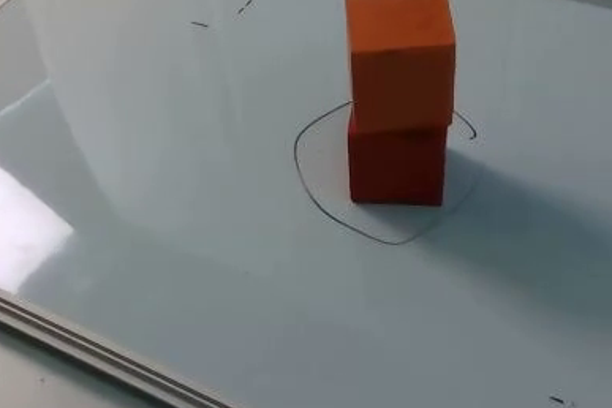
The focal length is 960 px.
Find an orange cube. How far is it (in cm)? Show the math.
Pixel: (400, 27)
Edge pixels: (349, 63), (453, 56)
Size in the image = sqrt((453 - 349)^2 + (63 - 56)^2) = 104 px
True size ≈ 4.8 cm
Depth = focal length * true size / size in the image = 960 * 4.8 / 104 = 44.3 cm
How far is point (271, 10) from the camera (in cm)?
65.9
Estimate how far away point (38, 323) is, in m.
0.500
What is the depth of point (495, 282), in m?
0.484
